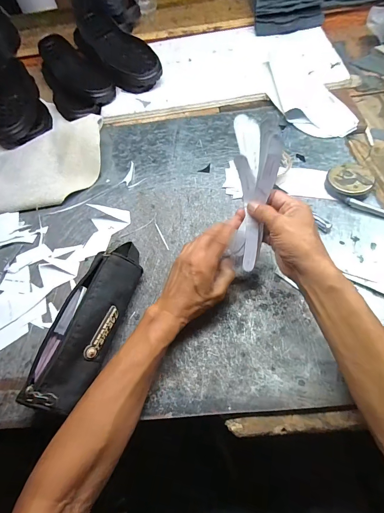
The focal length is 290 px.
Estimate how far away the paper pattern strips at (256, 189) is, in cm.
38.8
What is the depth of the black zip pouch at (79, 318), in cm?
40.9
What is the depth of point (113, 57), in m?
0.727
